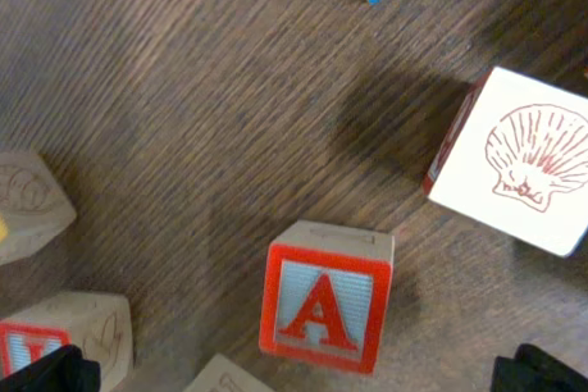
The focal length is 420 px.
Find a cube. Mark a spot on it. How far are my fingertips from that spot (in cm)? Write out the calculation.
Where the fingertips would meet: pixel (272, 371), depth ≈ 9.5 cm
Cube: pixel (329, 269), depth ≈ 9.9 cm
Ahead = object depth - fingertip depth = 9.9 - 9.5 = 0.4 cm
Right of the fingertips ≈ 1.4 cm
Down from the fingertips ≈ -2.3 cm
Straight-line distance = sqrt(ahead^2 + right^2 + down^2) = sqrt(0.4^2 + 1.4^2 + (-2.3)^2) = 2.7 cm
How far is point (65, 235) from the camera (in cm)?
16.1
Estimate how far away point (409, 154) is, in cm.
12.0
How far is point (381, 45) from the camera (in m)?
0.117
